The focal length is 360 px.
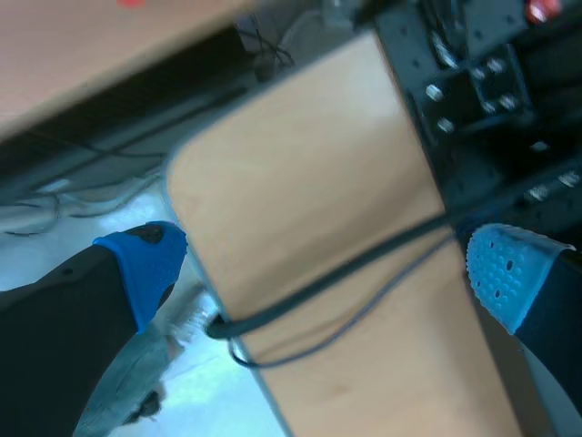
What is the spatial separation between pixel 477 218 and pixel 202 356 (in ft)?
3.273

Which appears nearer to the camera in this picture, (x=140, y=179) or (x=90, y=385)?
(x=90, y=385)

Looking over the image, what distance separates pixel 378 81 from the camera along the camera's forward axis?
1.061 feet

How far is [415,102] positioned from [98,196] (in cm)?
97.8

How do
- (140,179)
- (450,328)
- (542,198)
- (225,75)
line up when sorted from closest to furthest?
(542,198) → (450,328) → (225,75) → (140,179)

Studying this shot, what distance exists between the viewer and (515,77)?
26.4 centimetres

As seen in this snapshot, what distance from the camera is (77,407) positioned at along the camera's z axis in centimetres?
7.6

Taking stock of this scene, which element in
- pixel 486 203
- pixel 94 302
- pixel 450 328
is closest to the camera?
pixel 94 302

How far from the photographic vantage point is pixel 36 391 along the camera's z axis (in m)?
0.066

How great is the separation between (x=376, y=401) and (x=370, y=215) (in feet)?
0.663

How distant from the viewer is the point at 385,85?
12.75 inches

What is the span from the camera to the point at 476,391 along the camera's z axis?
0.384 meters

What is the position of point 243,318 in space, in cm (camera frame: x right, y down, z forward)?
(-5.0, 9.1, 35.4)

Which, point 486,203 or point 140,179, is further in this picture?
point 140,179

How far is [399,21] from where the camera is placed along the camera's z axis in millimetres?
310

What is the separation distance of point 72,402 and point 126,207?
106.6cm

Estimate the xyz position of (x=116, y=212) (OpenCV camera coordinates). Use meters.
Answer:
(-0.518, -0.038, 1.041)

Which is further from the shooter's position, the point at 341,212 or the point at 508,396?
the point at 508,396

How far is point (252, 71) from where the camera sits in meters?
0.504

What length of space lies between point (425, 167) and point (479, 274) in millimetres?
255

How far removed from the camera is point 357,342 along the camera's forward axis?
1.206ft

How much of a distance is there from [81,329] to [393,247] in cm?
28.3

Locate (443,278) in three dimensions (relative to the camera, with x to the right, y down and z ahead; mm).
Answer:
(150, 53, 358)
